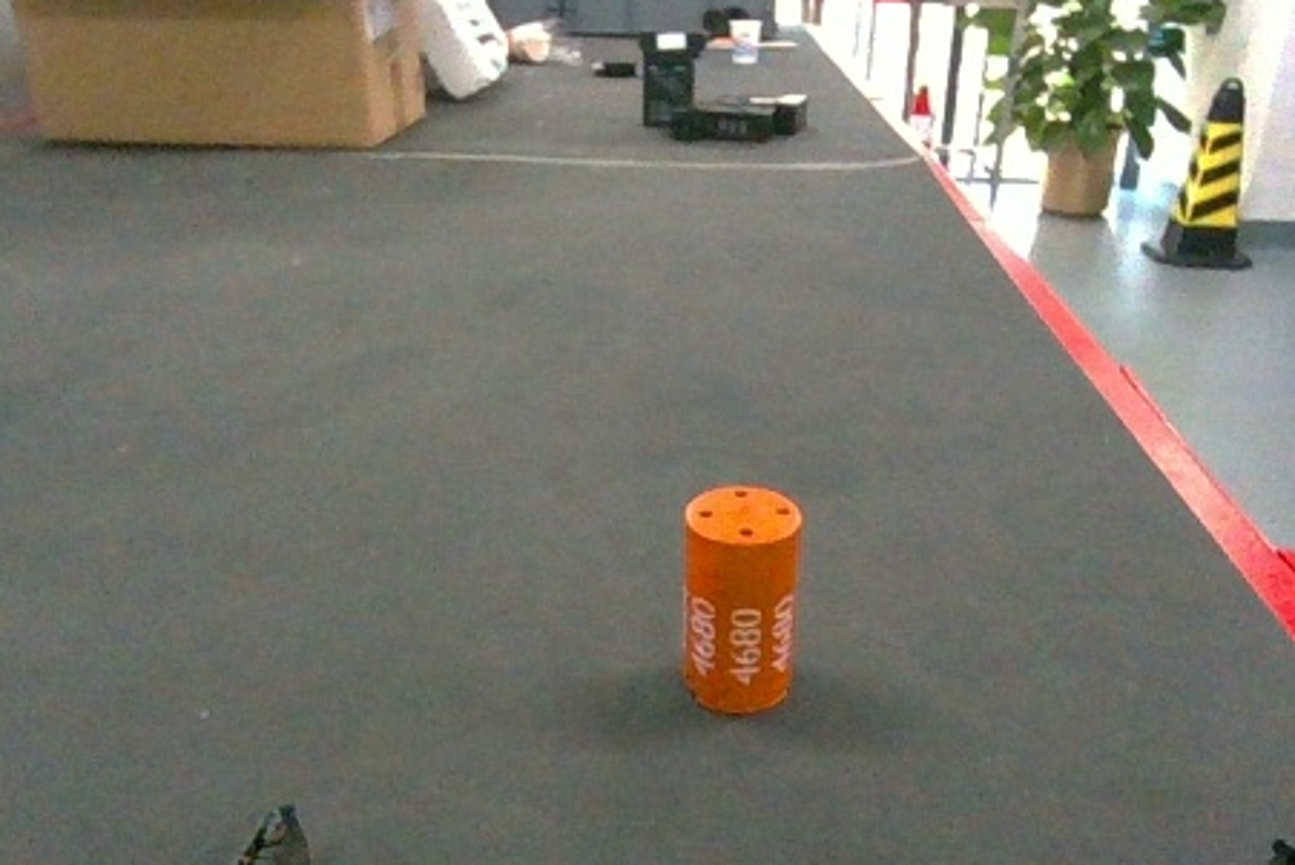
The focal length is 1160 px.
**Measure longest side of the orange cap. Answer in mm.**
roughly 89mm

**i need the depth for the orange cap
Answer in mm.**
roughly 432mm

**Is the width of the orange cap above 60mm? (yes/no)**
no

